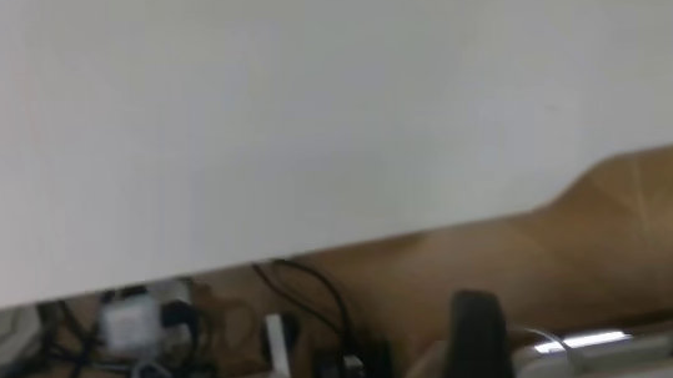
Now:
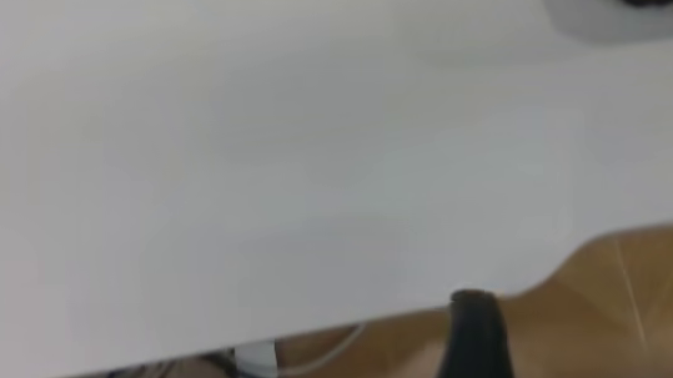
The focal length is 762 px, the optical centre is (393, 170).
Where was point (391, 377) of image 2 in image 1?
[400, 256]
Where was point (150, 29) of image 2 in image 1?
out of view
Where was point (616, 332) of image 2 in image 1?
[619, 214]
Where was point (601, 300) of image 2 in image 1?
[606, 183]
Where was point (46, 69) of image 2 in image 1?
out of view
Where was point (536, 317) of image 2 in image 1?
hidden
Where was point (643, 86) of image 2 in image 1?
[662, 9]
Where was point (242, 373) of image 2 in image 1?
hidden
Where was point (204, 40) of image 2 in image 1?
out of view
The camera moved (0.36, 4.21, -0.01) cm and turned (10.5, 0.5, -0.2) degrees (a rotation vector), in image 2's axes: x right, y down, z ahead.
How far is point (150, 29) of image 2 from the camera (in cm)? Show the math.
Same point in image 1: out of view, so can't triangulate
Estimated depth ≈ 48.3 cm
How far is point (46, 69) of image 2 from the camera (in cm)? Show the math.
Same point in image 1: out of view, so can't triangulate
Estimated depth ≈ 47.6 cm
